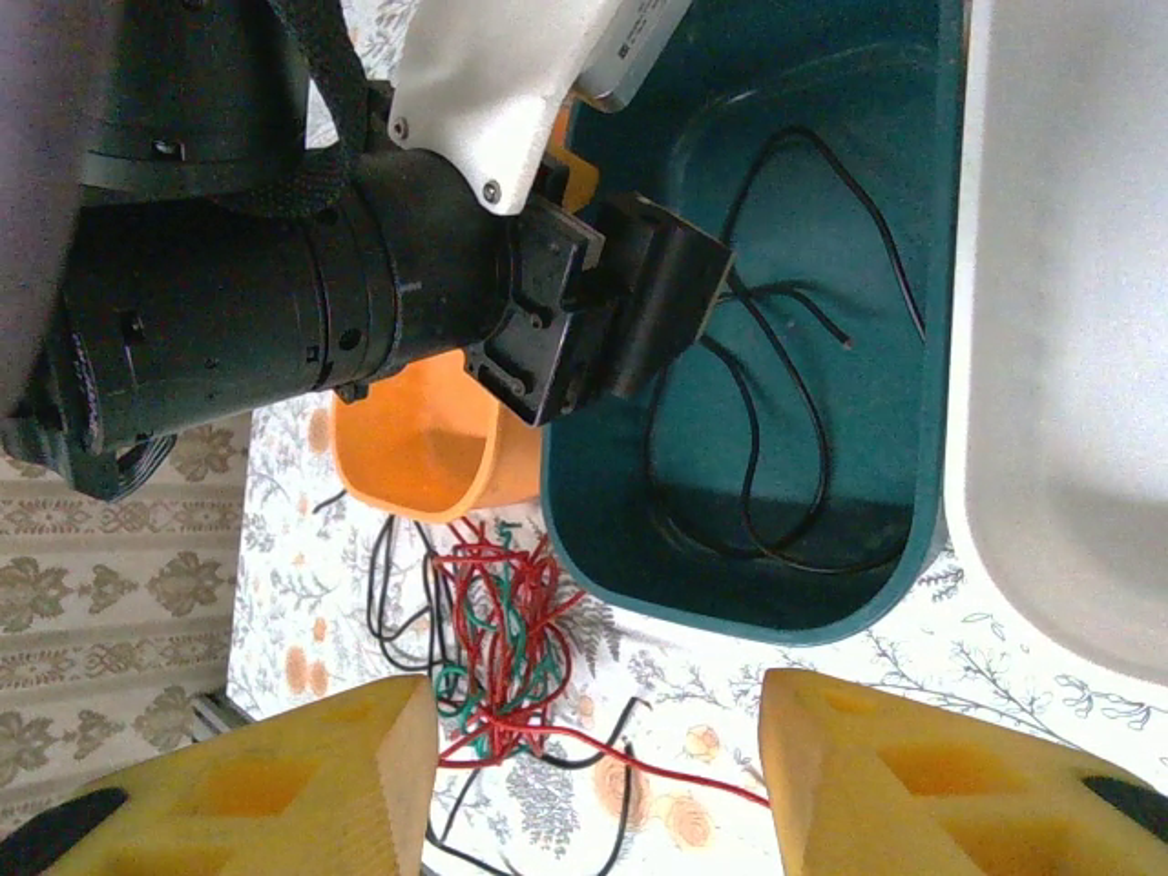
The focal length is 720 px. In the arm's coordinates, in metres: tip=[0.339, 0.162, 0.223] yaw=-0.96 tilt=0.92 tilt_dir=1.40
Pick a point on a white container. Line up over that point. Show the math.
White container: pixel (1055, 457)
Where the gripper would land: (1006, 604)
Gap right in the image ~ 0.019 m
Gap up in the image ~ 0.049 m
Image right, in the arm's axes = (cos(yaw), sin(yaw)) = (cos(-0.96), sin(-0.96)) = (0.574, -0.819)
Image up, in the arm's axes = (-sin(yaw), cos(yaw)) = (0.819, 0.574)
Move = gap right * image right + gap up * image up = 0.019 * (0.574, -0.819) + 0.049 * (0.819, 0.574) = (0.051, 0.013) m
New position = tip + move = (0.339, 0.162) + (0.051, 0.013) = (0.390, 0.175) m
Distance to move = sqrt(0.051**2 + 0.013**2) = 0.053 m
Lined up before moving (within 0.02 m)? 0.053 >= 0.02, so no
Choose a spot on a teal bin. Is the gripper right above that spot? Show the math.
Teal bin: pixel (858, 72)
Where the gripper would land: (1006, 604)
Gap right in the image ~ -0.031 m
Gap up in the image ~ 0.211 m
Image right, in the arm's axes = (cos(yaw), sin(yaw)) = (cos(-0.96), sin(-0.96)) = (0.574, -0.819)
Image up, in the arm's axes = (-sin(yaw), cos(yaw)) = (0.819, 0.574)
Move = gap right * image right + gap up * image up = -0.031 * (0.574, -0.819) + 0.211 * (0.819, 0.574) = (0.155, 0.147) m
New position = tip + move = (0.339, 0.162) + (0.155, 0.147) = (0.494, 0.309) m
Distance to move = sqrt(0.155**2 + 0.147**2) = 0.214 m
Lined up (within 0.02 m)? 0.214 >= 0.02, so no
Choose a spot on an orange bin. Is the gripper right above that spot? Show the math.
Orange bin: pixel (427, 448)
Where the gripper would land: (1006, 604)
Gap right in the image ~ -0.330 m
Gap up in the image ~ 0.090 m
Image right, in the arm's axes = (cos(yaw), sin(yaw)) = (cos(-0.96), sin(-0.96)) = (0.574, -0.819)
Image up, in the arm's axes = (-sin(yaw), cos(yaw)) = (0.819, 0.574)
Move = gap right * image right + gap up * image up = -0.330 * (0.574, -0.819) + 0.090 * (0.819, 0.574) = (-0.116, 0.322) m
New position = tip + move = (0.339, 0.162) + (-0.116, 0.322) = (0.223, 0.484) m
Distance to move = sqrt((-0.116)**2 + 0.322**2) = 0.342 m
Lined up (within 0.02 m)? 0.342 >= 0.02, so no
